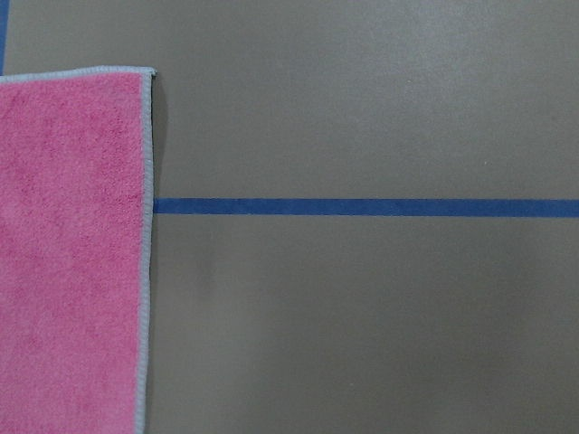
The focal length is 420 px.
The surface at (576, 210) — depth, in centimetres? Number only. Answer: 23.0
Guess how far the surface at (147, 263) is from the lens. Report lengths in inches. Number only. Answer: 10.2
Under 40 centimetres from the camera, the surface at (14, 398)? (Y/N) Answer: Y
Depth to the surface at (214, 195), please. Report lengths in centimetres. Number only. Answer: 26.1
